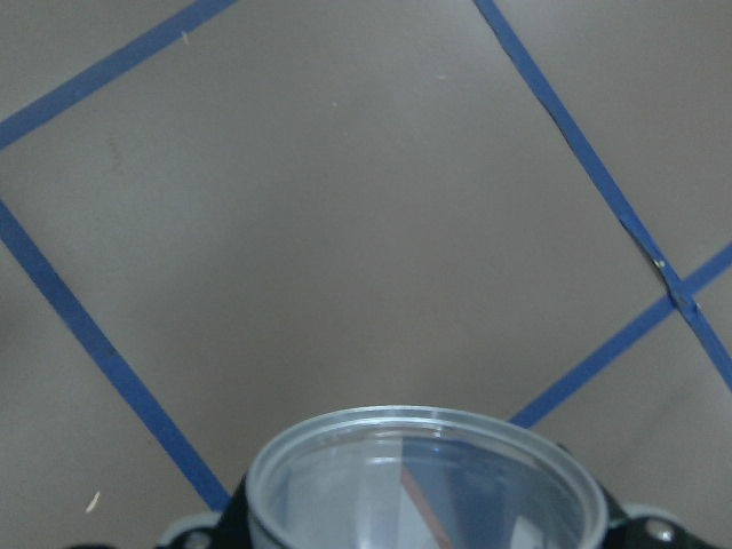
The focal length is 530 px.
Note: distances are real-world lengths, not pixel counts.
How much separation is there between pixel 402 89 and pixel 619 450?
0.670 feet

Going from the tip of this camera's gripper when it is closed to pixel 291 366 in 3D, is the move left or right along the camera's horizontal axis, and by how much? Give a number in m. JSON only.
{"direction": "left", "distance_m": 0.046}

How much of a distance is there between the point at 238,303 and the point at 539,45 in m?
0.19

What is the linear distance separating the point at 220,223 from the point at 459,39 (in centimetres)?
14.1

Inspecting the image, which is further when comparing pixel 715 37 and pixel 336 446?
pixel 715 37

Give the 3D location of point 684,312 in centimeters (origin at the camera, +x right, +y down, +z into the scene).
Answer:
(16.1, 1.9, 26.9)

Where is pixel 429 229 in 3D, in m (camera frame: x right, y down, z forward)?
(0.029, -0.022, 0.247)

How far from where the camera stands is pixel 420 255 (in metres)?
0.25

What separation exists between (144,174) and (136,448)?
11.6cm

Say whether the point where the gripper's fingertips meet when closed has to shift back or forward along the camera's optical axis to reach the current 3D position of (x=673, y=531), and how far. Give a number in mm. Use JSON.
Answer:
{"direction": "back", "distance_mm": 54}

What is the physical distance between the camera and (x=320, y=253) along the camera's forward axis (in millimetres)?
238

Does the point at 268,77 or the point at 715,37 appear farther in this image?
the point at 715,37

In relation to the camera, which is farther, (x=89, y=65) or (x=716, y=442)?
(x=716, y=442)

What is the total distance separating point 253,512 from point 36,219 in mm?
170

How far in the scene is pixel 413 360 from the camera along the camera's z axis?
245 millimetres

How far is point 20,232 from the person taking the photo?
21.7 centimetres

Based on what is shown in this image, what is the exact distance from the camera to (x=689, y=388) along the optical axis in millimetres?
269

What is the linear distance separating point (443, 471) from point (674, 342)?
13.6 centimetres

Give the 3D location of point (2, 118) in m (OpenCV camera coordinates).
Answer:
(-0.150, -0.065, 0.217)

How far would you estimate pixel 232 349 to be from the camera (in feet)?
0.76

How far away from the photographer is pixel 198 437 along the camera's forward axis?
0.23 meters

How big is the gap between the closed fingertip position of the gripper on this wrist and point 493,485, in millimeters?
80

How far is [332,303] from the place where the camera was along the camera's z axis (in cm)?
23.9

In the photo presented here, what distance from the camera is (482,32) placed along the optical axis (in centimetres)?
25.3

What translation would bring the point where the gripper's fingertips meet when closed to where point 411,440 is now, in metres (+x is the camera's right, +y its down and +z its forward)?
(0.008, 0.019, 0.087)
